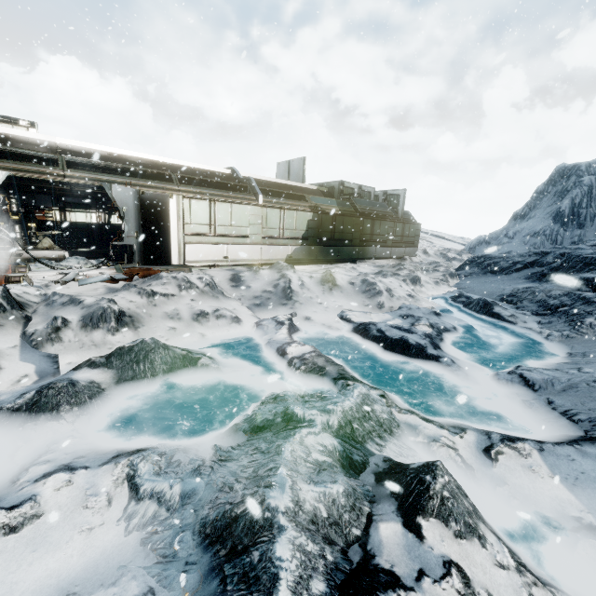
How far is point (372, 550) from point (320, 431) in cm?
133

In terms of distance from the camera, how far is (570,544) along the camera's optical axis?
3002 millimetres

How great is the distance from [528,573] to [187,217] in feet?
41.0

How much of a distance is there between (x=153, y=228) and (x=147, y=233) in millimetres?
270

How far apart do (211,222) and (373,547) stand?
39.4 ft

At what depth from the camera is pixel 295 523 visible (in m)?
2.43

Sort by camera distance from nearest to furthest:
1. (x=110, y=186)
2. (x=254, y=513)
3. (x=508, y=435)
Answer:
(x=254, y=513) → (x=508, y=435) → (x=110, y=186)

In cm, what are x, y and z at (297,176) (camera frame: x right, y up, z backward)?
(-4, 918, -2250)

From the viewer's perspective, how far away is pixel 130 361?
543cm

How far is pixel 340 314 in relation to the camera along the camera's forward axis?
992 cm

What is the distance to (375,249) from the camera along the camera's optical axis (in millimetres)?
19875

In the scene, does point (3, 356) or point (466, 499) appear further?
point (3, 356)

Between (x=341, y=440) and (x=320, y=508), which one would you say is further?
(x=341, y=440)

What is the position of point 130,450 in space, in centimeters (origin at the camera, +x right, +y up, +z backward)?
(-209, -190, -373)

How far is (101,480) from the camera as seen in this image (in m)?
3.14

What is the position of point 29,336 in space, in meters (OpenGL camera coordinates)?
(-5.28, -0.76, -5.86)

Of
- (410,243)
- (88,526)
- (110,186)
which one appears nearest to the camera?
(88,526)

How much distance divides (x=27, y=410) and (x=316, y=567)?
4.49m

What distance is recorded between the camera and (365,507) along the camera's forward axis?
9.34 ft

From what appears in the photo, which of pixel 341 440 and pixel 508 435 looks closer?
pixel 341 440

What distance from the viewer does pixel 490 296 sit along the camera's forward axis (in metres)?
14.8

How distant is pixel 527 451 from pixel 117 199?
11.8m

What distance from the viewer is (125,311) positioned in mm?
6988
